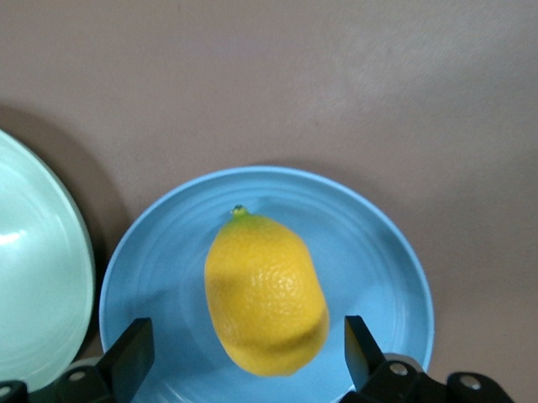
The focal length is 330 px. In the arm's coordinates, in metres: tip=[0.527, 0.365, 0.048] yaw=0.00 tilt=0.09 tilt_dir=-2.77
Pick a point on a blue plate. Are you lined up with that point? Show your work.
Blue plate: pixel (371, 274)
Spot straight below the gripper: (249, 321)
Offset right in the image ≈ 0.069 m
Offset up in the image ≈ 0.010 m
Image right, in the arm's axes = (cos(yaw), sin(yaw)) = (cos(0.00), sin(0.00)) = (1.000, 0.000)
Image up, in the arm's axes = (-sin(yaw), cos(yaw)) = (0.000, 1.000)
Move = offset right × image right + offset up × image up = 0.069 × (1.000, 0.000) + 0.010 × (0.000, 1.000) = (0.069, 0.010) m
New position = tip + move = (0.527, 0.365) + (0.069, 0.010) = (0.596, 0.375) m
Distance to move = √(0.069² + 0.010²) = 0.070 m
Lined up (within 0.02 m)? 0.070 ≥ 0.02, so no
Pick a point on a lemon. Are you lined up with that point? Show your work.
Lemon: pixel (264, 294)
Spot straight below the gripper: (249, 321)
Offset right in the image ≈ 0.009 m
Offset up in the image ≈ 0.018 m
Image right, in the arm's axes = (cos(yaw), sin(yaw)) = (cos(0.00), sin(0.00)) = (1.000, 0.000)
Image up, in the arm's axes = (-sin(yaw), cos(yaw)) = (0.000, 1.000)
Move = offset right × image right + offset up × image up = 0.009 × (1.000, 0.000) + 0.018 × (0.000, 1.000) = (0.009, 0.018) m
New position = tip + move = (0.527, 0.365) + (0.009, 0.018) = (0.536, 0.383) m
Distance to move = √(0.009² + 0.018²) = 0.02012 m
Lined up (within 0.02 m)? 0.02012 ≥ 0.02, so no
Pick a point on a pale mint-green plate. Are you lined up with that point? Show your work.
Pale mint-green plate: pixel (47, 269)
Spot straight below the gripper: (249, 321)
Offset right in the image ≈ -0.135 m
Offset up in the image ≈ 0.012 m
Image right, in the arm's axes = (cos(yaw), sin(yaw)) = (cos(0.00), sin(0.00)) = (1.000, 0.000)
Image up, in the arm's axes = (-sin(yaw), cos(yaw)) = (0.000, 1.000)
Move = offset right × image right + offset up × image up = -0.135 × (1.000, 0.000) + 0.012 × (0.000, 1.000) = (-0.135, 0.012) m
New position = tip + move = (0.527, 0.365) + (-0.135, 0.012) = (0.392, 0.377) m
Distance to move = √((-0.135)² + 0.012²) = 0.136 m
Lined up (within 0.02 m)? 0.136 ≥ 0.02, so no
